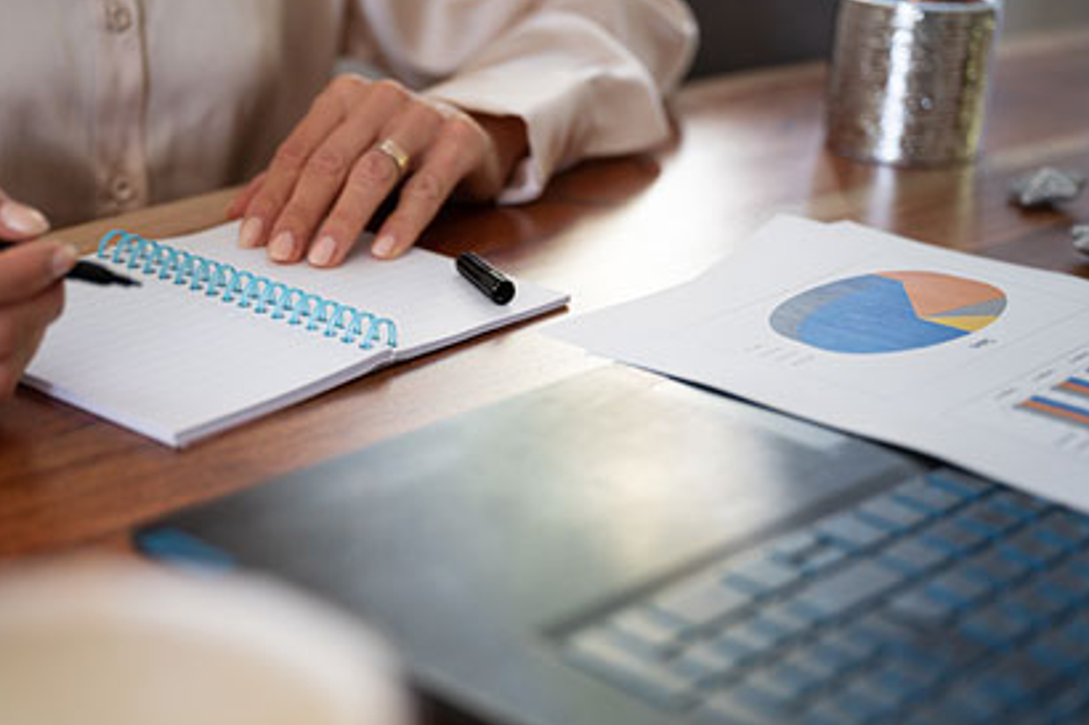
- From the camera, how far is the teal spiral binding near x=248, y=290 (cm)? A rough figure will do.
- 91 cm
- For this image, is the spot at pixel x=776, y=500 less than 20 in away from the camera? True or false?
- False
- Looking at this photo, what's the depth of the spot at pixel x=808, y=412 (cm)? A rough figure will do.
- 80 cm
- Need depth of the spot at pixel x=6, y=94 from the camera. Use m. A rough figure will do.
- 1.17 m
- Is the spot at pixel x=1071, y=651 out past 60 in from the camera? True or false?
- False
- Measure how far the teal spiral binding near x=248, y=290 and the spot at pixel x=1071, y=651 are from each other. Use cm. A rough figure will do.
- 41 cm
